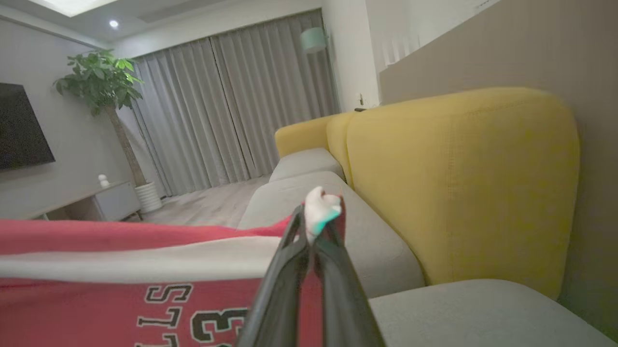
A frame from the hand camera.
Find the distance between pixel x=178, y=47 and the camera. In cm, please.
Approximately 318.2 centimeters
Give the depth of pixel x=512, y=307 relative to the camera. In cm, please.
Approximately 35.5 centimeters
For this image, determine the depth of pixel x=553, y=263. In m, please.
Approximately 0.509 meters
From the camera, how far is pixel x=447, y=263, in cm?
Approximately 53.1 centimeters
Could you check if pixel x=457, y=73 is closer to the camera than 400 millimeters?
No
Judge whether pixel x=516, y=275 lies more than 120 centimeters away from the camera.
No
